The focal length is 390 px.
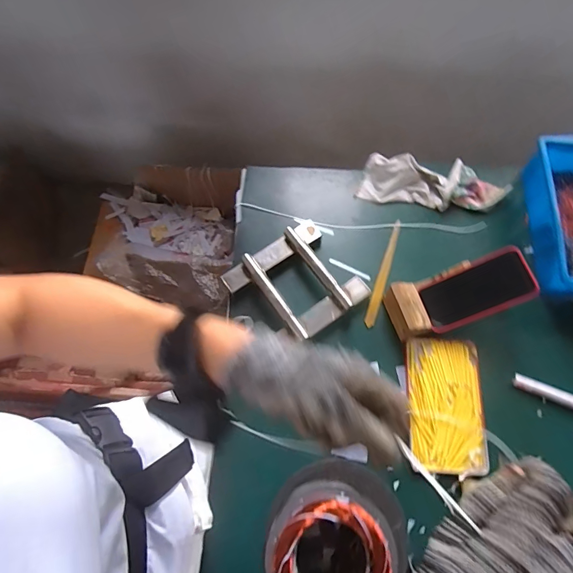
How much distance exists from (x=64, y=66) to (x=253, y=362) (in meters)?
1.31

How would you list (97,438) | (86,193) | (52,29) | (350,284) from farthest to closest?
1. (86,193)
2. (52,29)
3. (350,284)
4. (97,438)

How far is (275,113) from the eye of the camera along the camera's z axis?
132.1 centimetres

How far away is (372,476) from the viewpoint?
23.01 inches

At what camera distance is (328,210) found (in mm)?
735

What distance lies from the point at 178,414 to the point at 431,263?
22.90 inches

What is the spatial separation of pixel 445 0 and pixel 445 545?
1.14 metres

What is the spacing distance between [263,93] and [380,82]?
370 millimetres

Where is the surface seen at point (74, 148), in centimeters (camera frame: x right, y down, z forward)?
(-76.4, -49.8, 143.2)

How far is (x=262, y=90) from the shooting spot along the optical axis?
4.127 ft

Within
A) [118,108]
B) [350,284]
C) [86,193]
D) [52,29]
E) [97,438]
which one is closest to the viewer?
[97,438]

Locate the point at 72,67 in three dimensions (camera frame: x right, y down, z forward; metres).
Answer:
(-0.630, -0.646, 1.165)

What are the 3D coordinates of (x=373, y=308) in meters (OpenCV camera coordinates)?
(0.149, 0.037, 0.665)

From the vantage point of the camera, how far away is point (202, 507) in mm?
498

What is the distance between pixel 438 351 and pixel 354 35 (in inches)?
36.55

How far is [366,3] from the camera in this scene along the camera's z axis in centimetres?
99.2

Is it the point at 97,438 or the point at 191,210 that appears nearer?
the point at 97,438

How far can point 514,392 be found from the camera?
0.62 m

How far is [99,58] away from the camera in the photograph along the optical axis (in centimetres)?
114.7

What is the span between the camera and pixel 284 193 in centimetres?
74.6

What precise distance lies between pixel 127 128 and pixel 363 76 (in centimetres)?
78.8

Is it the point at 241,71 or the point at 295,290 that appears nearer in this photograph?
the point at 295,290
